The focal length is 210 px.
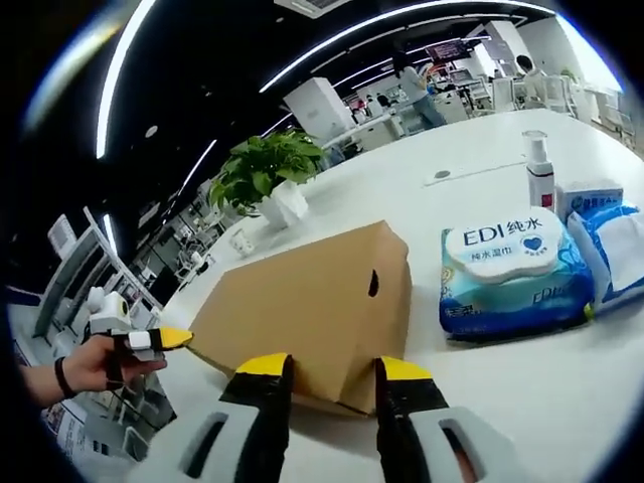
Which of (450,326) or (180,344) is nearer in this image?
(450,326)

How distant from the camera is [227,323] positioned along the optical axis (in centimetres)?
18.1

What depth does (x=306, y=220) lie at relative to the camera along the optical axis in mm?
607

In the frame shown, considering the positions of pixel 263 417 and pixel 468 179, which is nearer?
pixel 263 417

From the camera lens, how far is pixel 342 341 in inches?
4.23

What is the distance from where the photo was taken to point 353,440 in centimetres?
13.1

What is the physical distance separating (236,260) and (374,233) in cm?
67.8

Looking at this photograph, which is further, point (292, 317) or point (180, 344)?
point (180, 344)

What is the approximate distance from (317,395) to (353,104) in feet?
21.05

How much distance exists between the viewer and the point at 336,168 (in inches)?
39.82

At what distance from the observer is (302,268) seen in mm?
174

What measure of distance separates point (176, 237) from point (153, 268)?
3.665ft

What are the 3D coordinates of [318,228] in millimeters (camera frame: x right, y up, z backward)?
(-38, 73, -510)

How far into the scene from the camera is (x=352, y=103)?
15.569 feet

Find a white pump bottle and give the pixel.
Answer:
[538, 181]

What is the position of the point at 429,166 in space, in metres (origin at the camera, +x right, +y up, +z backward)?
(0.236, 0.230, -0.454)

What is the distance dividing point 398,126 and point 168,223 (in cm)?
615.3

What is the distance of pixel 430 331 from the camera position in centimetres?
17.8
